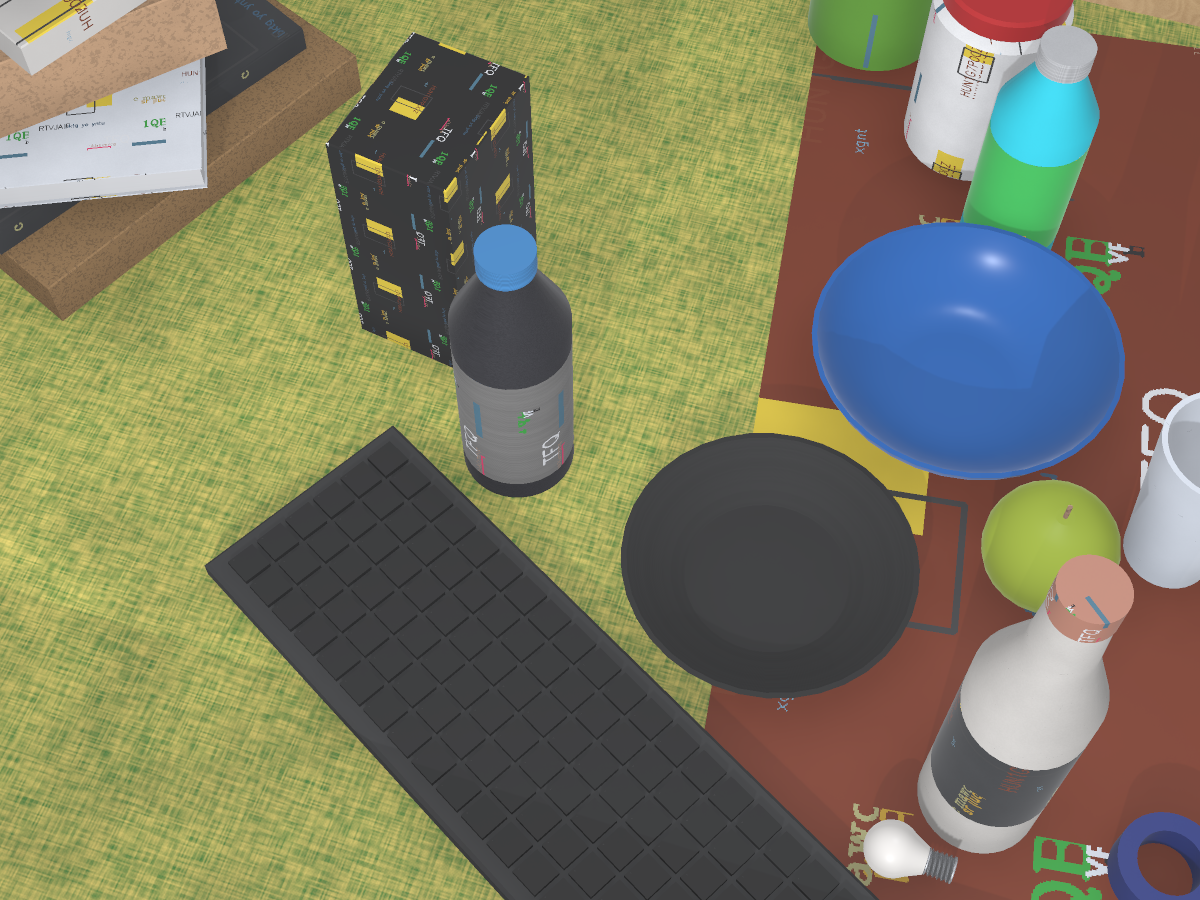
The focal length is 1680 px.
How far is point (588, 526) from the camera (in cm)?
92.6
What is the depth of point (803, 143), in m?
1.071
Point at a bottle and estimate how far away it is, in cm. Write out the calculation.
Location: (1025, 711)
Edges: (972, 663), (1089, 741)
Size in the image = sqrt((1089 - 972)^2 + (741 - 663)^2) = 141 px
Real size: about 5.8 cm
Distance = focal length * real size / size in the image = 1680 * 5.8 / 141 = 69.1 cm
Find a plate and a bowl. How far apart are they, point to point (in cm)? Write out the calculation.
Plate: at (770, 565), depth: about 90.9 cm
Bowl: at (968, 350), depth: about 98.3 cm
Difference in the image plane: about 17.2 cm
Depth difference = 98.3 - 90.9 = 7.4 cm
Total distance = sqrt(difference in the image plane^2 + depth difference^2) = sqrt(17.2^2 + 7.4^2) = 18.7 cm
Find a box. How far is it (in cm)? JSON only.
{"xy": [429, 184], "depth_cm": 84.1}
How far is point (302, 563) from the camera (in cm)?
89.4
